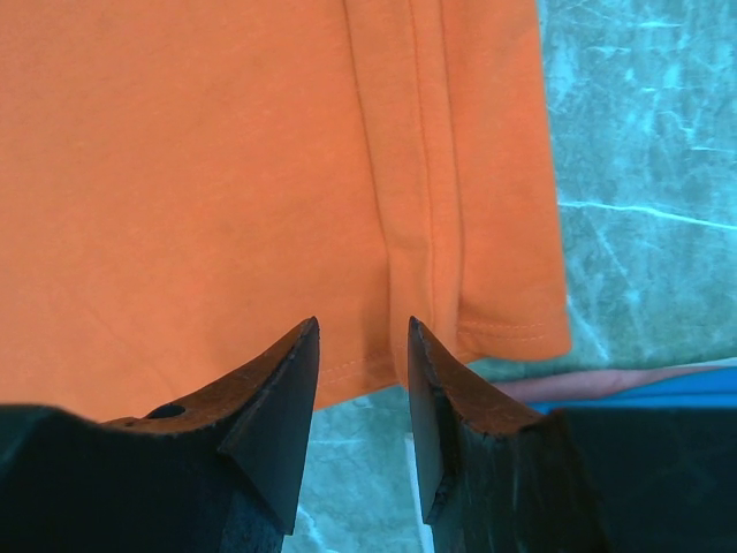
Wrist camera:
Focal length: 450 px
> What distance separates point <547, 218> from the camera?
approximately 19.9 cm
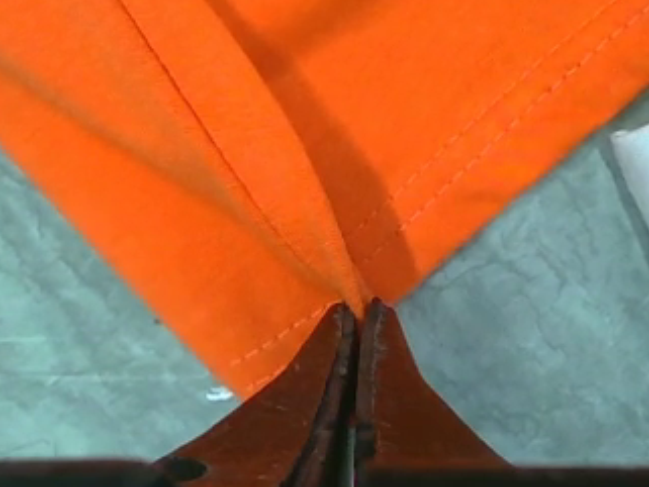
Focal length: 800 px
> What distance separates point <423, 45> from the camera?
approximately 15.2 cm
